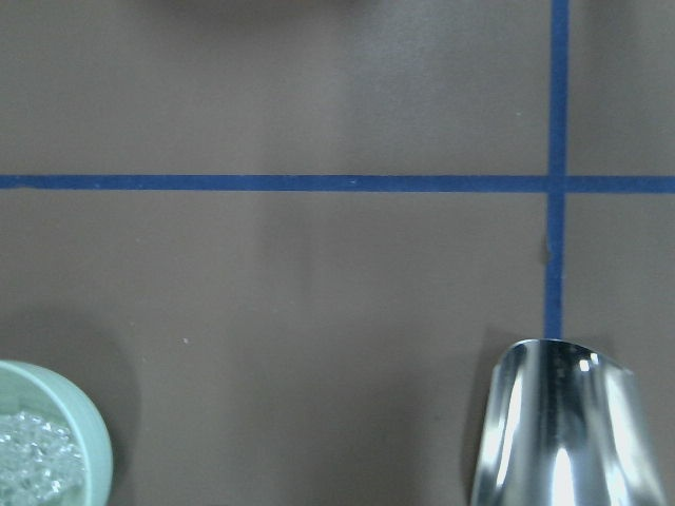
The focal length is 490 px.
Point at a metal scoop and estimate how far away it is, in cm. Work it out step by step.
Location: (565, 442)
Opposite edges: (484, 422), (644, 422)
Size in pixels = 644 - 484 = 160 px
Real size: about 8.6 cm
Distance from the camera = focal length * real size / size in pixels = 490 * 8.6 / 160 = 26.3 cm
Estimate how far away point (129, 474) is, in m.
0.308
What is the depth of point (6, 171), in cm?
33.4
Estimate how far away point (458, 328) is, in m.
0.285
